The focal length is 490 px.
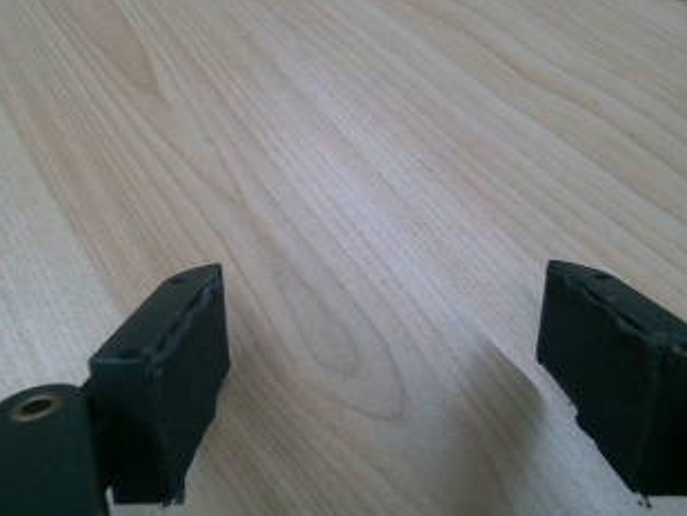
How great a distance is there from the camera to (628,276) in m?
0.126

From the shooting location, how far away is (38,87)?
144 millimetres

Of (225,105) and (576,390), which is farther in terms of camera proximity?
(225,105)

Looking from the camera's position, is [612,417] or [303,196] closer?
[612,417]

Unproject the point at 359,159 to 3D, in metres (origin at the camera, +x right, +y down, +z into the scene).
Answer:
(0.005, -0.029, 0.139)

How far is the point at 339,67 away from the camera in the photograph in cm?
16.0

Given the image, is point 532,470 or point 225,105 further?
point 225,105

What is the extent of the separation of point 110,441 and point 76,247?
0.232ft

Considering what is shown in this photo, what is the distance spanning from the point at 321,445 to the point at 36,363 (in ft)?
0.206

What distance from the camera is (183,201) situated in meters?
0.127

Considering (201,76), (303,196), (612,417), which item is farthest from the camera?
(201,76)

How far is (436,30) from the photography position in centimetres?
17.5

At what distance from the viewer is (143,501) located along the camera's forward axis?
0.064 m

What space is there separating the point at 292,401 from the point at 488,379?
4.4cm

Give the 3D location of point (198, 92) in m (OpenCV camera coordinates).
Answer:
(-0.044, -0.051, 0.148)

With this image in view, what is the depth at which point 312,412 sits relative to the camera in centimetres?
10.1

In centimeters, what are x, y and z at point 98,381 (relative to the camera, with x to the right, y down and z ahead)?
(-3.1, 1.5, 6.0)

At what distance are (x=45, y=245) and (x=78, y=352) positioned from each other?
0.031 meters

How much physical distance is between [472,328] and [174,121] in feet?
0.333

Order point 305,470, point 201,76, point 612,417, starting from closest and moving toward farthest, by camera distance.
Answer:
point 612,417 < point 305,470 < point 201,76

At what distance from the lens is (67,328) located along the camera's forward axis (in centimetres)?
10.7

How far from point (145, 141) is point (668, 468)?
0.451 feet

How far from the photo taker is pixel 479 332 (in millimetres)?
114
